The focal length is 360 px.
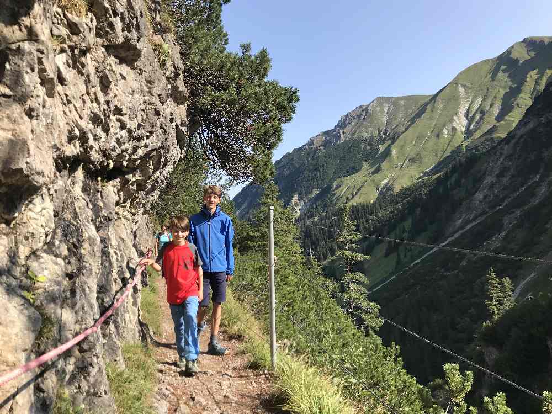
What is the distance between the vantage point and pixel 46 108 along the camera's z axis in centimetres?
371

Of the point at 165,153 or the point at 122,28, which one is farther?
the point at 165,153

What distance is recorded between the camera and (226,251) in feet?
18.5

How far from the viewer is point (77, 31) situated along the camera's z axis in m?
4.93

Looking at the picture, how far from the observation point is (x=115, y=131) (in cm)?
650

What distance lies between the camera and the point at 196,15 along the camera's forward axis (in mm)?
12227

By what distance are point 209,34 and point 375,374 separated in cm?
1116

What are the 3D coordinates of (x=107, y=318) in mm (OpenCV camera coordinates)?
(-2123, 1412, 4516)

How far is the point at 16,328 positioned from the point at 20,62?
2.35 m

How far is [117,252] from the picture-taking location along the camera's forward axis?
5938mm

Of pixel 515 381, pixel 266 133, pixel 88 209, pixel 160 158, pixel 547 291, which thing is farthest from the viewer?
pixel 547 291

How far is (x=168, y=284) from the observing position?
488 centimetres

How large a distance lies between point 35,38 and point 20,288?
93.6 inches

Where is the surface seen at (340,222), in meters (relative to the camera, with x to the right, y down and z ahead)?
(7.89, 1.93, 43.88)

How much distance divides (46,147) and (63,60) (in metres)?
1.69

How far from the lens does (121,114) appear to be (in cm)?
673

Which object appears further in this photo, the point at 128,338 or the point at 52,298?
the point at 128,338

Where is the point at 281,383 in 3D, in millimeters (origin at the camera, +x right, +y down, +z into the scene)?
(71, 2161, 4367)

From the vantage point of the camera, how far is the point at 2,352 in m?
2.54

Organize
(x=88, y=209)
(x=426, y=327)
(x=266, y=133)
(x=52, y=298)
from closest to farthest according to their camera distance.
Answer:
1. (x=52, y=298)
2. (x=88, y=209)
3. (x=266, y=133)
4. (x=426, y=327)

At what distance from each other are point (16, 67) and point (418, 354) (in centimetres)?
7452

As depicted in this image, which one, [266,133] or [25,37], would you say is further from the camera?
[266,133]

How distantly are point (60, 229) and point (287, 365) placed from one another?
3.25 metres
